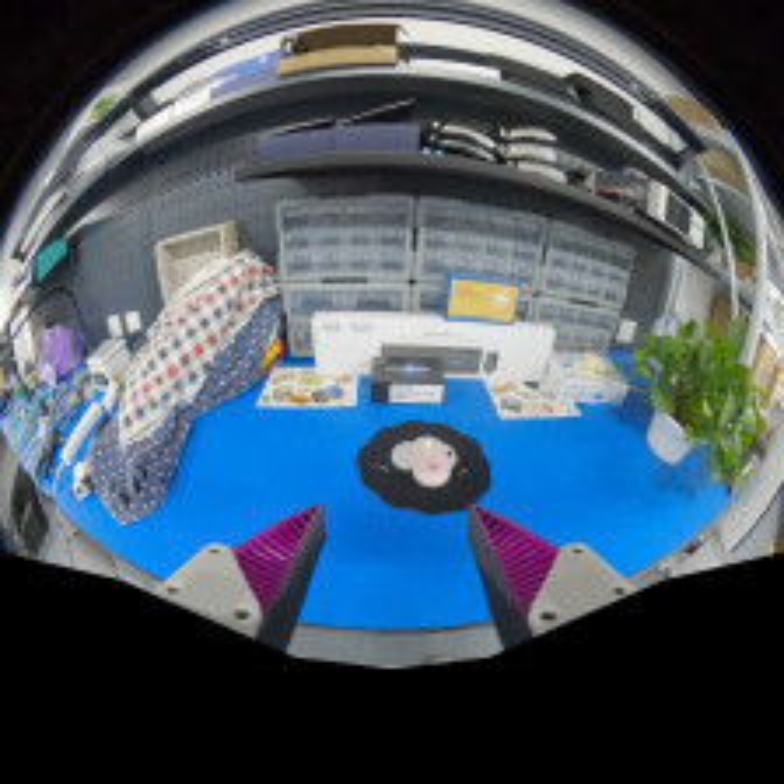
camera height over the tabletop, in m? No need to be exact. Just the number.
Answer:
0.39
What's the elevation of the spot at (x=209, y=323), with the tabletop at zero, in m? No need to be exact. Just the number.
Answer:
0.17
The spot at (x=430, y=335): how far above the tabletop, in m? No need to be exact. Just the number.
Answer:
0.11
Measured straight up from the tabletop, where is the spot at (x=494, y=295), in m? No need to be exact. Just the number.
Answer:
0.21
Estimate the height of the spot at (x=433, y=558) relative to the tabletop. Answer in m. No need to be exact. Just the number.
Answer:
0.00
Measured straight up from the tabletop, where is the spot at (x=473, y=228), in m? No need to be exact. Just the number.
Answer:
0.33
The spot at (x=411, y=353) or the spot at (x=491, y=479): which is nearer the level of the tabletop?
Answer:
spot at (x=491, y=479)
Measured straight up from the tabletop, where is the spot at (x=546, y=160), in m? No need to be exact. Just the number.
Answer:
0.52
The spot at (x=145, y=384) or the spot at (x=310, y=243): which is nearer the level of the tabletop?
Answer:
spot at (x=145, y=384)
